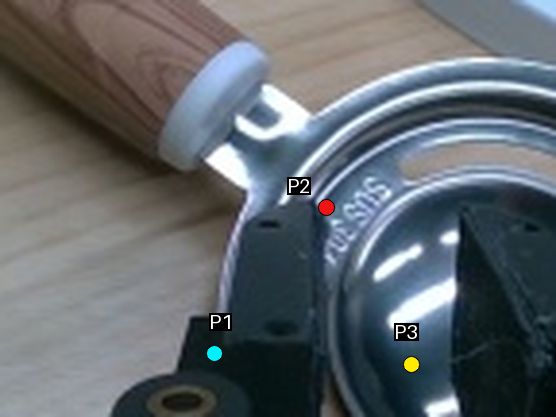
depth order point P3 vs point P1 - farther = point P3
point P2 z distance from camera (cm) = 11
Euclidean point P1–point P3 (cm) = 3
